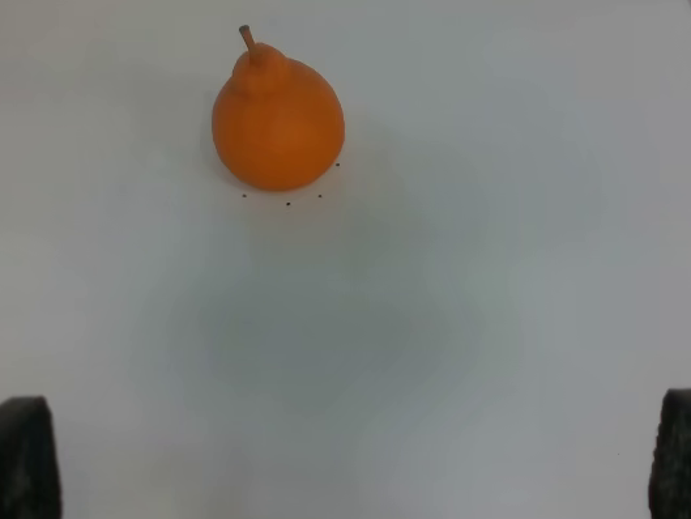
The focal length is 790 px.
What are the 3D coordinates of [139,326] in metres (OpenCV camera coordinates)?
(-0.110, 0.035, 0.423)

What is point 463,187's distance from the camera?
0.50 metres

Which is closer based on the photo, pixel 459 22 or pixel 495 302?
pixel 495 302

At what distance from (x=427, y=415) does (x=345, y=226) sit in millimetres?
130

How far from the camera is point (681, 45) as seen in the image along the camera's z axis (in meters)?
0.61

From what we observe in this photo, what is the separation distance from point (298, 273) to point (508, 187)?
14.9cm

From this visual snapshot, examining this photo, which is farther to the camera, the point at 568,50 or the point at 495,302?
the point at 568,50

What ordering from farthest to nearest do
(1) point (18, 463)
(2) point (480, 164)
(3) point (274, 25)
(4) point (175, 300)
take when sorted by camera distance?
(3) point (274, 25)
(2) point (480, 164)
(4) point (175, 300)
(1) point (18, 463)

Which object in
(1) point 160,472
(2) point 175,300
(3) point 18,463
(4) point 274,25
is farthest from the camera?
(4) point 274,25

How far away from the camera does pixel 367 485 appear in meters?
0.37

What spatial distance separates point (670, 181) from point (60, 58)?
42.2 centimetres

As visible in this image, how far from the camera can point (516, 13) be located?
62.4 cm

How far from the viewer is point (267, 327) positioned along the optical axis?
1.396 feet

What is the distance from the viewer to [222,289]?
44.1 cm

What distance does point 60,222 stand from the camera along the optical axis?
1.531 ft

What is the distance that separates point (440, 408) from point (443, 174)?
0.550 ft

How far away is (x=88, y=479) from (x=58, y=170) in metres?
0.21

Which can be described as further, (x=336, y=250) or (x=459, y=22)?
(x=459, y=22)

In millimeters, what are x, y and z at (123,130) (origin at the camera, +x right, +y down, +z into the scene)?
(-146, -85, 520)

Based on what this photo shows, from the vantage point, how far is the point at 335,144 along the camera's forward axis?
0.48 m

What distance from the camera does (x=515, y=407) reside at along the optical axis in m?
0.40

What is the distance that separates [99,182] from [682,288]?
34.8cm

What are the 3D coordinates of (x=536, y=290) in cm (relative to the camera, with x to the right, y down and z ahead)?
(10.7, 1.8, 45.0)
